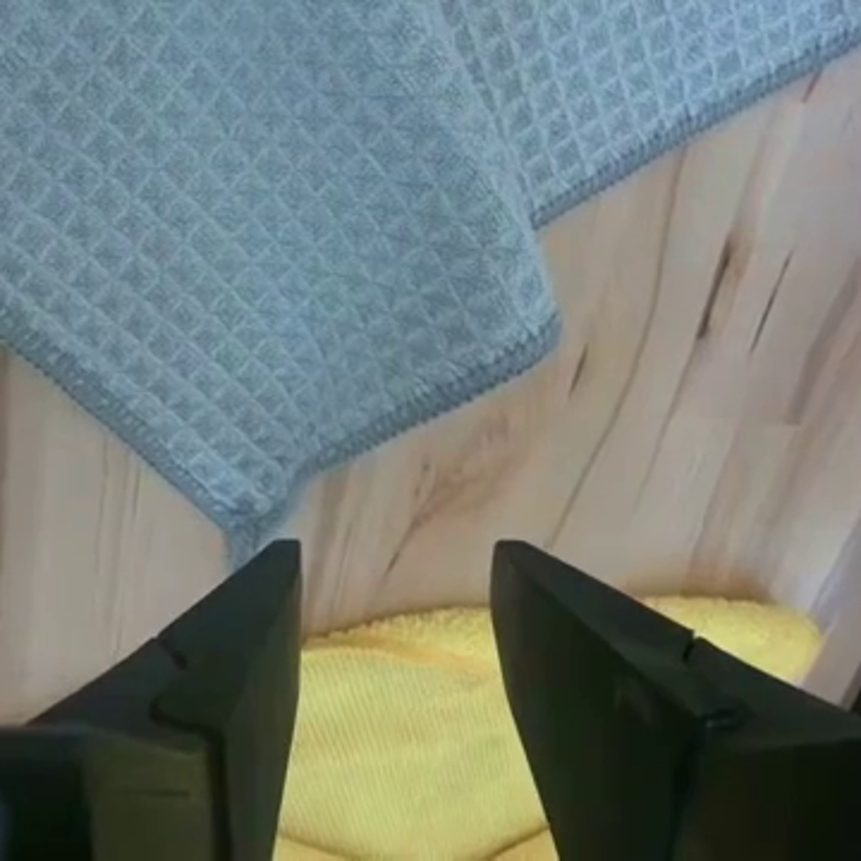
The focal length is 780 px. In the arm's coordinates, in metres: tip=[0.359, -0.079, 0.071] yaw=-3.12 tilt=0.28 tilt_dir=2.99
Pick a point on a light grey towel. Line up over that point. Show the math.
Light grey towel: pixel (221, 192)
Where the gripper would land: (282, 391)
Error right in the image ≈ -0.011 m
Error up in the image ≈ 0.043 m
Image right, in the arm's axes = (cos(yaw), sin(yaw)) = (cos(-3.12), sin(-3.12)) = (-1.000, -0.022)
Image up, in the arm's axes = (-sin(yaw), cos(yaw)) = (0.022, -1.000)
Move = error right × image right + error up × image up = -0.011 × (-1.000, -0.022) + 0.043 × (0.022, -1.000) = (0.012, -0.043) m
New position = tip + move = (0.359, -0.079) + (0.012, -0.043) = (0.371, -0.122) m
Distance to move = √(0.012² + (-0.043)²) = 0.045 m
Lined up already (within 0.02 m)? 0.045 ≥ 0.02, so no
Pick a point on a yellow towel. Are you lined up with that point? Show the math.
Yellow towel: pixel (407, 788)
Where the gripper would land: (282, 391)
Error right in the image ≈ 0.040 m
Error up in the image ≈ -0.141 m
Image right, in the arm's axes = (cos(yaw), sin(yaw)) = (cos(-3.12), sin(-3.12)) = (-1.000, -0.022)
Image up, in the arm's axes = (-sin(yaw), cos(yaw)) = (0.022, -1.000)
Move = error right × image right + error up × image up = 0.040 × (-1.000, -0.022) + (-0.141) × (0.022, -1.000) = (-0.043, 0.140) m
New position = tip + move = (0.359, -0.079) + (-0.043, 0.140) = (0.316, 0.061) m
Distance to move = √((-0.043)² + 0.140²) = 0.146 m
Lined up (within 0.02 m)? 0.146 ≥ 0.02, so no
